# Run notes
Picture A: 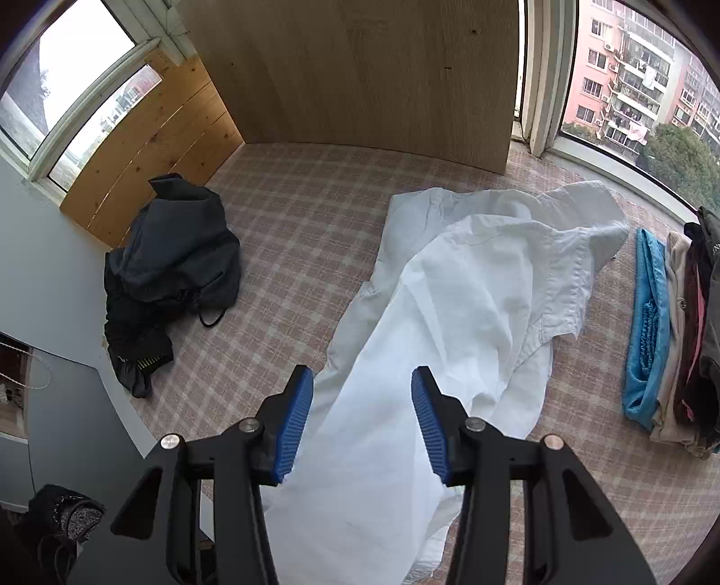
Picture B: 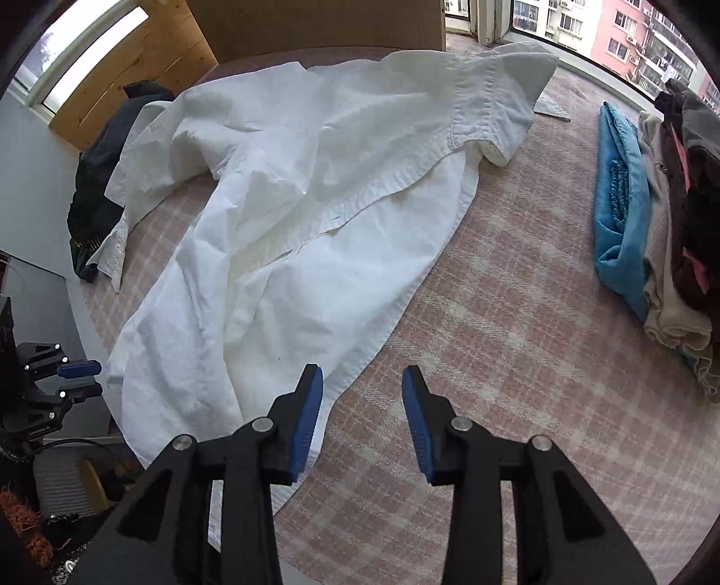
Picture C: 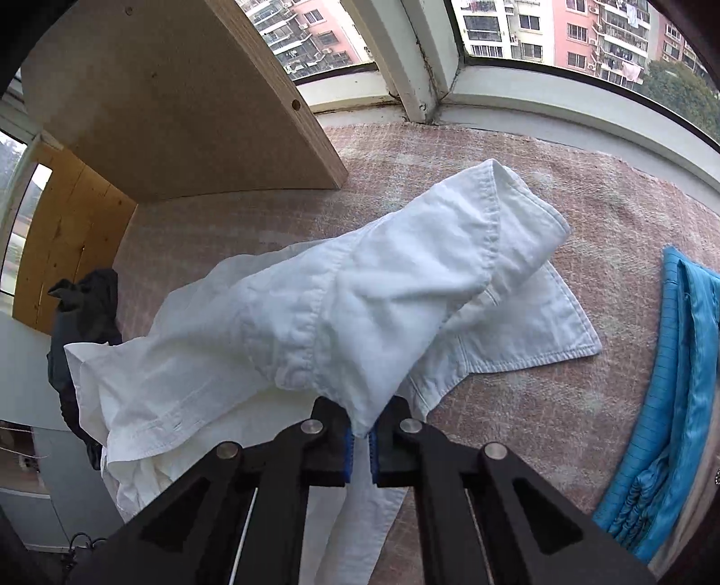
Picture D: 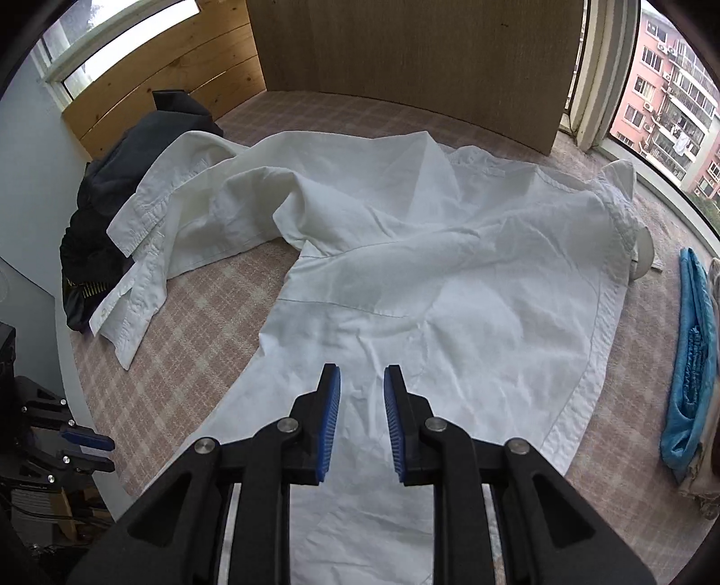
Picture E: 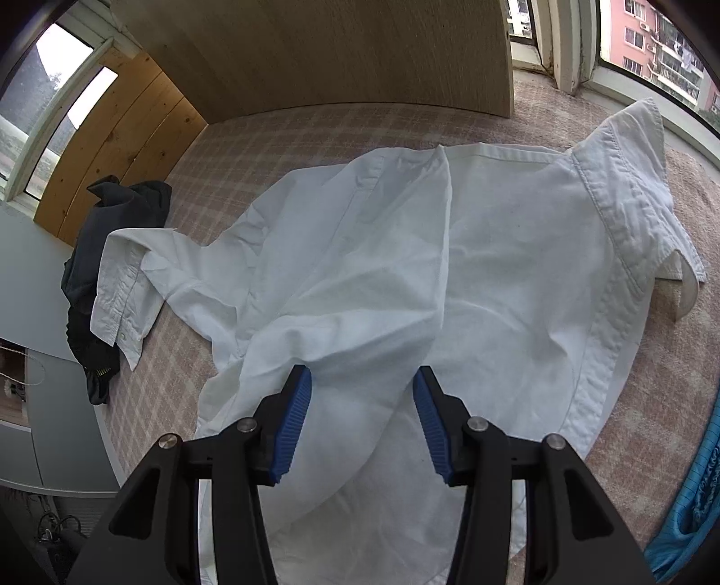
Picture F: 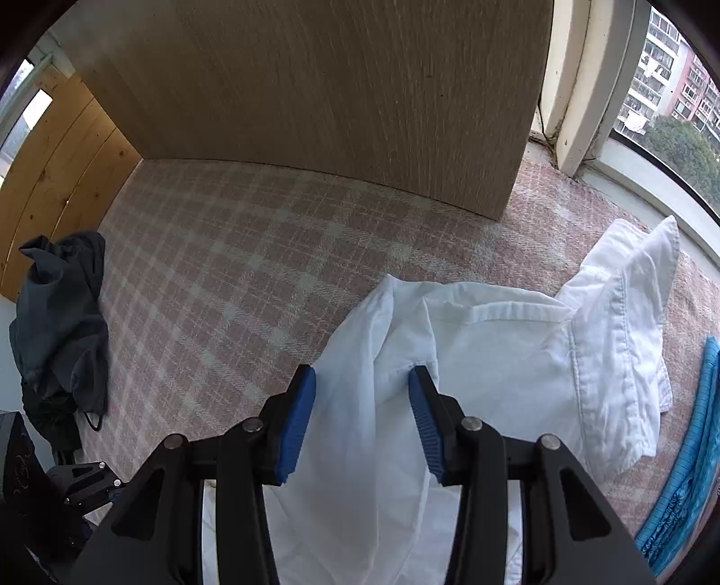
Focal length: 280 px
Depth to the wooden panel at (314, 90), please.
It's 129 mm away.
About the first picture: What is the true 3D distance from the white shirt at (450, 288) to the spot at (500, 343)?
They're about 67 mm apart.
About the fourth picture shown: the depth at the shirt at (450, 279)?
171 mm.
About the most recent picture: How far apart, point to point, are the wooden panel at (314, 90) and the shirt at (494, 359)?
Approximately 179 mm.
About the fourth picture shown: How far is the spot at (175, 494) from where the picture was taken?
It's about 45 mm away.
